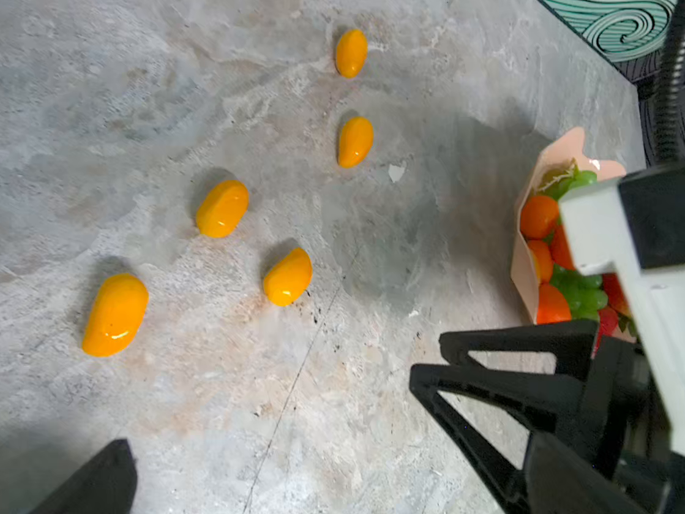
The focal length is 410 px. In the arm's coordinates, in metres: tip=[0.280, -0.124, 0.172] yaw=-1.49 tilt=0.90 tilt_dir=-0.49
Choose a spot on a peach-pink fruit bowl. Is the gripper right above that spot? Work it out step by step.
Peach-pink fruit bowl: at (523, 281)
Going straight down, the gripper lands at: (166, 381)
Error right in the image ≈ 0.280 m
Error up in the image ≈ 0.063 m
Image right, in the arm's axes = (cos(yaw), sin(yaw)) = (cos(-1.49), sin(-1.49)) = (0.081, -0.997)
Image up, in the arm's axes = (-sin(yaw), cos(yaw)) = (0.997, 0.081)
Move = error right × image right + error up × image up = 0.280 × (0.081, -0.997) + 0.063 × (0.997, 0.081) = (0.085, -0.274) m
Goal = tip + move = (0.280, -0.124) + (0.085, -0.274) = (0.365, -0.398) m
Length of the move = √(0.085² + (-0.274)²) = 0.287 m
Lined up (within 0.02 m)? 0.287 ≥ 0.02, so no
